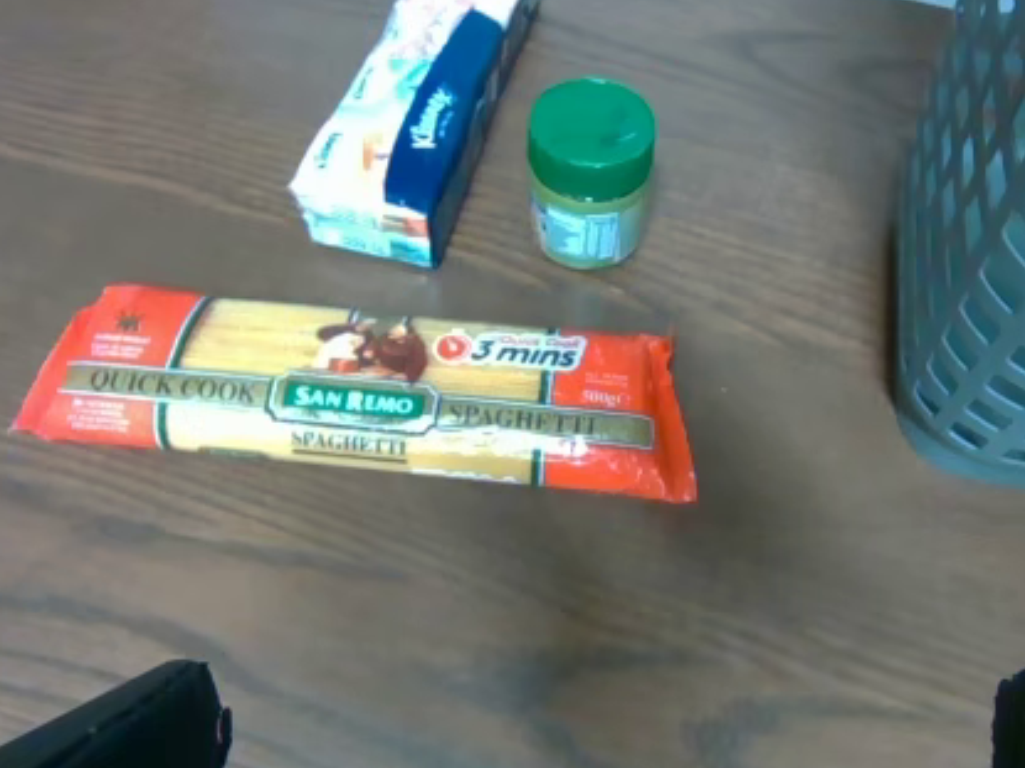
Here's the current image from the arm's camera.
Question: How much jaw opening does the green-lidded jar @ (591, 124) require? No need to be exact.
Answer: 6 centimetres

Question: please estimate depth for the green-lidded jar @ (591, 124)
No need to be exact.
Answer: 41 centimetres

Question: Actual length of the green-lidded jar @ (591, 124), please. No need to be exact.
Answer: 10 centimetres

